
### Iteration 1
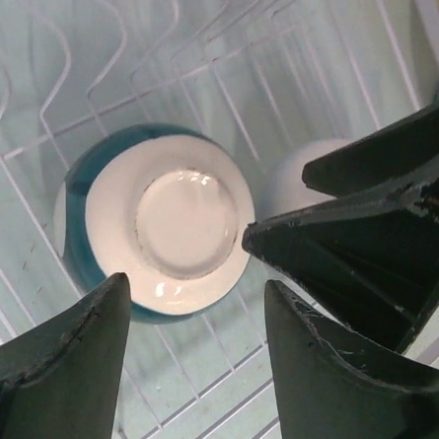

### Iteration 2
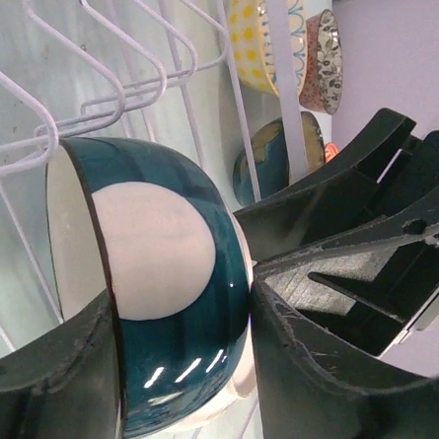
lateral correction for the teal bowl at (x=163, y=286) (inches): 0.3 to the left
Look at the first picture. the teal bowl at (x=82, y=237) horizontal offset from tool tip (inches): 2.1 to the left
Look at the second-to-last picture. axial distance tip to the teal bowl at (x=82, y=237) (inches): 1.8
